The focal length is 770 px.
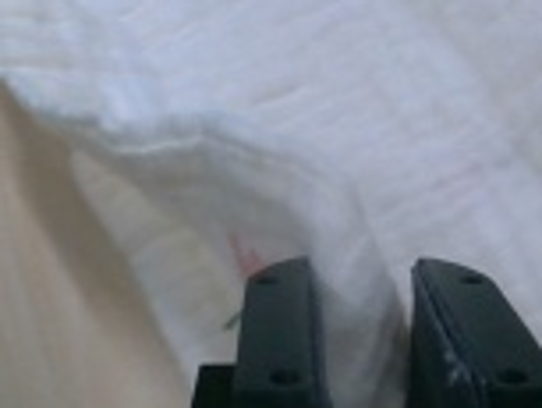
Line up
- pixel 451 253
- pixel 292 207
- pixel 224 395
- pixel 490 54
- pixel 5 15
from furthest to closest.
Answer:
1. pixel 5 15
2. pixel 490 54
3. pixel 451 253
4. pixel 292 207
5. pixel 224 395

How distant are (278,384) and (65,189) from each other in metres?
0.12

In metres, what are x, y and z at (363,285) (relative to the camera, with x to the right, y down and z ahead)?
(0.012, 0.011, 0.101)

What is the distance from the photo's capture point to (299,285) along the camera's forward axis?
0.10 m

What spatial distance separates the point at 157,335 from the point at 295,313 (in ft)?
0.26

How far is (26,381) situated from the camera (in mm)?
160

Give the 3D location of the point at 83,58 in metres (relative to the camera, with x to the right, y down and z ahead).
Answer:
(-0.048, -0.037, 0.203)

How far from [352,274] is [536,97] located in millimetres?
100

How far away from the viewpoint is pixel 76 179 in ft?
0.63

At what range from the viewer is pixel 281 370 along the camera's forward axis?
0.08m

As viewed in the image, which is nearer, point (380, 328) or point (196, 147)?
point (380, 328)

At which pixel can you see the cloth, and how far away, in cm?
(433,79), 18.8 cm

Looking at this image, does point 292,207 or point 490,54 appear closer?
point 292,207

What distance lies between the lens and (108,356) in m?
0.16

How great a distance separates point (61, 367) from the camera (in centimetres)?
16.0

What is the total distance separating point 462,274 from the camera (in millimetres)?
98

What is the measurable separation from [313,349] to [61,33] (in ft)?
0.50

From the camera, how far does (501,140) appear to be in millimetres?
175
